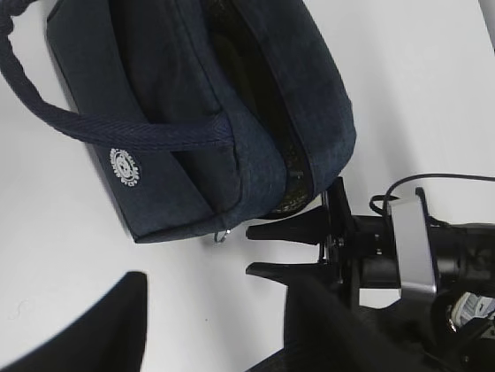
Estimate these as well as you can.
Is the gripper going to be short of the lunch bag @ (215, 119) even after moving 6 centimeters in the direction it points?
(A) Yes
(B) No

A

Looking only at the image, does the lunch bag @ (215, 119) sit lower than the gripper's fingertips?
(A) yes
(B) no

B

